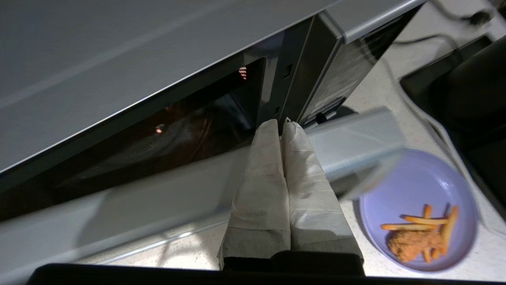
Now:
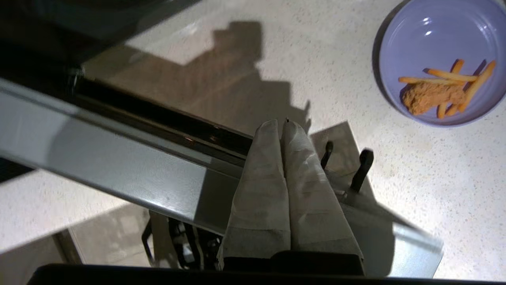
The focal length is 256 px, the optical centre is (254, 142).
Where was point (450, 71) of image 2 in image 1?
[423, 216]
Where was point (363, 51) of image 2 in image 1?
[345, 203]
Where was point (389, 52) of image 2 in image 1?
[367, 204]
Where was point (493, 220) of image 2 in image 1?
out of view
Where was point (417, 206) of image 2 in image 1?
out of view
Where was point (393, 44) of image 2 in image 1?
[369, 197]
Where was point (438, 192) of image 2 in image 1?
out of view
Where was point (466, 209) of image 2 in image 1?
out of view
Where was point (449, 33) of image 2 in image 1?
[412, 183]
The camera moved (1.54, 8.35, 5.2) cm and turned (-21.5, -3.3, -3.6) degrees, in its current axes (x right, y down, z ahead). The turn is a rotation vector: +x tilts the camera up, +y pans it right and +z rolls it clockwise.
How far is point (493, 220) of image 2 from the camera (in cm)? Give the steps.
In image 1: out of view, so can't triangulate
Depth by eye ≈ 39.7 cm
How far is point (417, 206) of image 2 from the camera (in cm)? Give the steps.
In image 1: out of view, so can't triangulate
Depth by eye ≈ 40.2 cm
